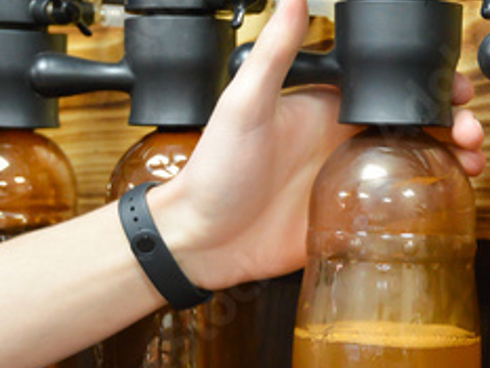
How much distance separates the camera from the black silicone wristband? In mm, please. Number only. 989
Give me the longest visible dimension of the black silicone wristband. In mm, please. Number only. 67
